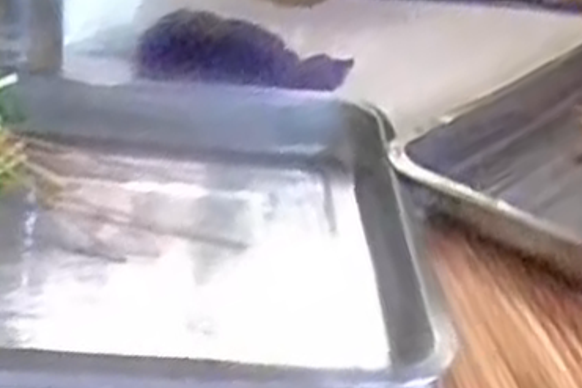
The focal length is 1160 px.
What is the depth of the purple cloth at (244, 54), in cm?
86.8
